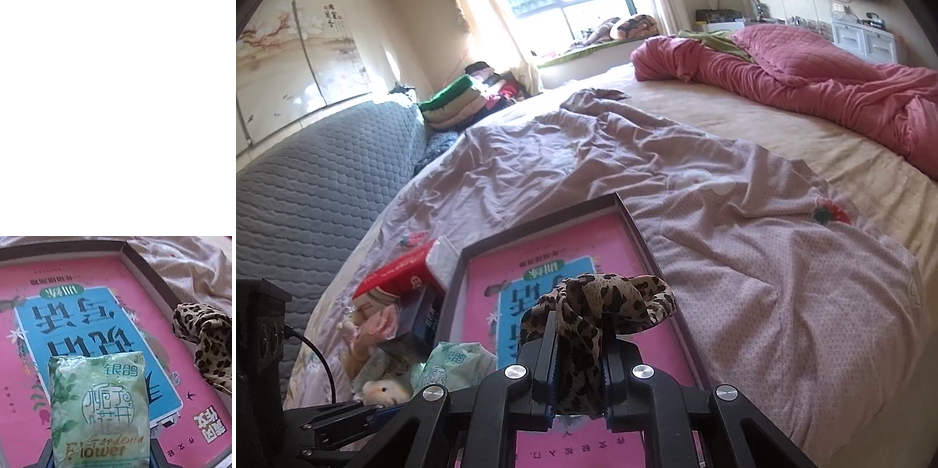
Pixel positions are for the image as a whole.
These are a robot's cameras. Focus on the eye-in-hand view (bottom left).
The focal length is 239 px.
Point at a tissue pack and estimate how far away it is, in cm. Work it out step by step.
Position in the image: (101, 427)
Edge pixels: (51, 431), (149, 426)
Apparent size = √((149 - 51)² + (431 - 426)²) = 98 px
True size ≈ 4.4 cm
Depth = focal length · true size / apparent size = 239 · 4.4 / 98 = 10.7 cm
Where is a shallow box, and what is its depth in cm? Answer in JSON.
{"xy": [145, 279], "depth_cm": 28.3}
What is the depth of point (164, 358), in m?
0.239
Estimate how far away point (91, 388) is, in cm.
10.9
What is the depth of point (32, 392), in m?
0.186
